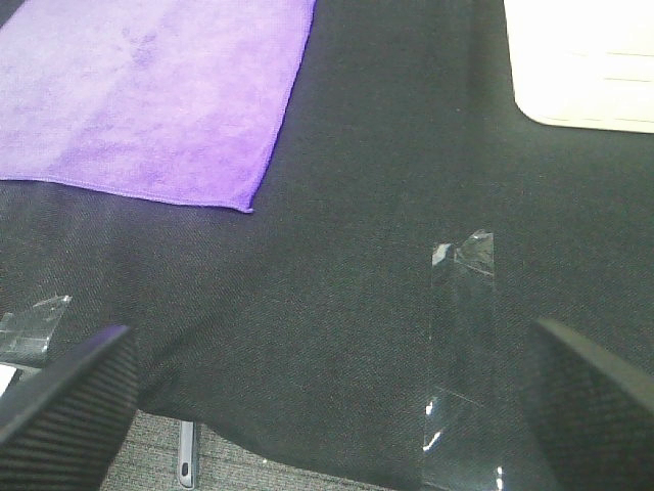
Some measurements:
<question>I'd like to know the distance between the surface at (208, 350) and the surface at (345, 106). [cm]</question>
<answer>24.5</answer>
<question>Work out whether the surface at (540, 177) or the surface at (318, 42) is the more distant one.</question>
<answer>surface at (318, 42)</answer>
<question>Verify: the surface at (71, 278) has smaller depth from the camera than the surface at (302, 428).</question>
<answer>nope</answer>
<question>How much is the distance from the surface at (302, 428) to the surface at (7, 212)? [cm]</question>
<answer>28.3</answer>
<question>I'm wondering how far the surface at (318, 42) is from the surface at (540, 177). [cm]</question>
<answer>24.9</answer>
